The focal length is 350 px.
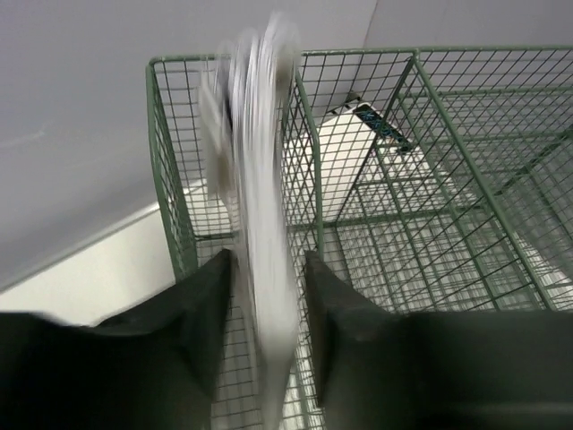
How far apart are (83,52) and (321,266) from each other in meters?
0.299

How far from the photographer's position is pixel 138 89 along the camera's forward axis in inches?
13.95

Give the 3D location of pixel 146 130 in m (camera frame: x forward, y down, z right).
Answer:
(0.400, -0.101, -0.152)

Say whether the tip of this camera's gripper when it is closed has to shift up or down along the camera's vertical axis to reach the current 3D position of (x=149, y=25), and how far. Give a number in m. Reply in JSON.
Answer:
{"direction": "up", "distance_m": 0.191}

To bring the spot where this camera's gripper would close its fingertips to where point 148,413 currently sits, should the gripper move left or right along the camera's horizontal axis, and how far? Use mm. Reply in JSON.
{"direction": "left", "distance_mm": 19}

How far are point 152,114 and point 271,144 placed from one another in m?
0.098

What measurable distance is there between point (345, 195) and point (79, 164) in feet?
1.049

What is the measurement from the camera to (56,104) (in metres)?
0.315

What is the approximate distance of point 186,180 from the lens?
424mm

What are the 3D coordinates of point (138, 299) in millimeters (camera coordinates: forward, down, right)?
(387, 90, -157)

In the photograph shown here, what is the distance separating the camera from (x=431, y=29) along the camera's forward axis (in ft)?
1.423

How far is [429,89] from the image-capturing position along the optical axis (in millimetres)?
227

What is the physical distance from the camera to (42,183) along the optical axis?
1.205ft

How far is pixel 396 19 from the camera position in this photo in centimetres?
46.5

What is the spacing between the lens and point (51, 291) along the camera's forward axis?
38.4cm

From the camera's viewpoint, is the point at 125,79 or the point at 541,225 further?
the point at 541,225

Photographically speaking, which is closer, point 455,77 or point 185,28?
point 185,28

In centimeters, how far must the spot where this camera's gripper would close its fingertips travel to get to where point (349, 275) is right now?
29.3

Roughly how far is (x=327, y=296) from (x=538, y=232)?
0.460m

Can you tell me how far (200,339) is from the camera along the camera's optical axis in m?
0.094

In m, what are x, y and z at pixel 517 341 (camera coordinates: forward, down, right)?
(0.032, 0.012, 0.022)

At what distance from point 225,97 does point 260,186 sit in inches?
1.54

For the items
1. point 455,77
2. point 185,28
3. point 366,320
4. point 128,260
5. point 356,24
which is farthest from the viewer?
point 356,24

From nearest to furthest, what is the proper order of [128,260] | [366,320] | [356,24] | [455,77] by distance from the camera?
[366,320] < [128,260] < [455,77] < [356,24]

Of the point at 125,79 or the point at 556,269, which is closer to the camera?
the point at 125,79

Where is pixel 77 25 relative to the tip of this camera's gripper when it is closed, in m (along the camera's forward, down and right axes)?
(0.130, -0.172, -0.157)

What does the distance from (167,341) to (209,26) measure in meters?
0.361
